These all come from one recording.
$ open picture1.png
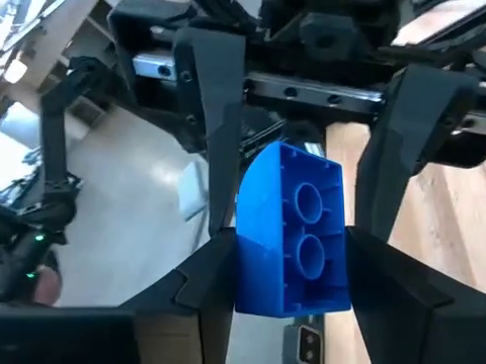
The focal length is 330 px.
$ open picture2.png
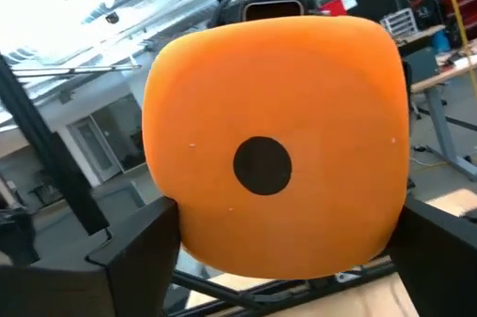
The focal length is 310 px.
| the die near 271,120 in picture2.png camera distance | 3.2 in. |
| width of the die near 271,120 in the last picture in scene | 2.9 in. |
